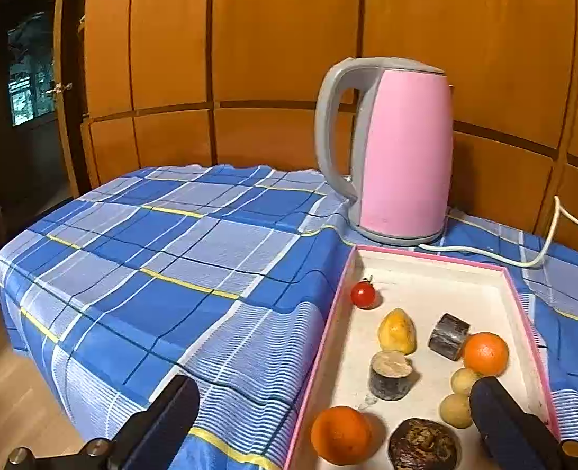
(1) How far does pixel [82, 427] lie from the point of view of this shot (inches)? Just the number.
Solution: 10.2
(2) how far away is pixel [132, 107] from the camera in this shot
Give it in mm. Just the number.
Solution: 923
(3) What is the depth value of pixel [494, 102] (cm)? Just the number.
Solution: 43.1
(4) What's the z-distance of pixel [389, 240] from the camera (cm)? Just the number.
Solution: 42.0
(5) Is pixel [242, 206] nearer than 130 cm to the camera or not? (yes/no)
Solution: Yes.
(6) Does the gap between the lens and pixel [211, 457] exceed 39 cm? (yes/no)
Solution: No.
